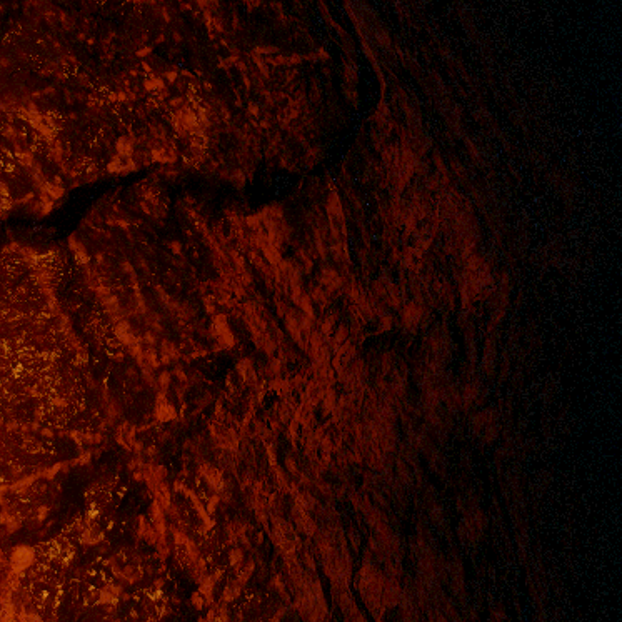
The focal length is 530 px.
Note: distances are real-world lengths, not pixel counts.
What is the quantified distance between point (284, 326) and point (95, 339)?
536mm

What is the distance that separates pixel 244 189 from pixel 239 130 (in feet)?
0.56

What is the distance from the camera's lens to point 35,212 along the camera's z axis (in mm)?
1198

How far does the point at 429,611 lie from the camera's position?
1.81 m

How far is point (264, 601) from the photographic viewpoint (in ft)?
4.63

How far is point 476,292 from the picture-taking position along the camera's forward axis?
2186 mm

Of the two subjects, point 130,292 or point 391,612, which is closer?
point 130,292

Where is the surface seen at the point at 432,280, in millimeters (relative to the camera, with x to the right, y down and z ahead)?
(436, -122, 2042)

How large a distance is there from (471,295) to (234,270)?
3.56 feet

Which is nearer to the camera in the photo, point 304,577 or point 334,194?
point 304,577

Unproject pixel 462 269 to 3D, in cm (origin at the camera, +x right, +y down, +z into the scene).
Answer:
(57, -17, 214)

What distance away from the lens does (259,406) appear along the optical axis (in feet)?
4.98

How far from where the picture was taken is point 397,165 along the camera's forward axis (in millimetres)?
1928

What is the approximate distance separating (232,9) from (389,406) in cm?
134

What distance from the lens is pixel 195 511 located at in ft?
4.39

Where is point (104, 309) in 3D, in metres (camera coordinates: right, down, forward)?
(-0.50, 0.00, 1.26)

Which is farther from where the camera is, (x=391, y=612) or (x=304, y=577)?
(x=391, y=612)

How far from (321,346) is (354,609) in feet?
2.27

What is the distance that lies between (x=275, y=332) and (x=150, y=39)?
2.91 feet

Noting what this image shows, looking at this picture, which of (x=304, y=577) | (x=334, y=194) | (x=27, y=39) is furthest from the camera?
(x=334, y=194)

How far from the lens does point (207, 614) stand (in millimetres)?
1324

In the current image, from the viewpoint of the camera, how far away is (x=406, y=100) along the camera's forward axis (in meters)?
1.98

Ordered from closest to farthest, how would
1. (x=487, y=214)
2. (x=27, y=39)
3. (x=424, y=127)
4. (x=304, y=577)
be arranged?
(x=27, y=39) → (x=304, y=577) → (x=424, y=127) → (x=487, y=214)
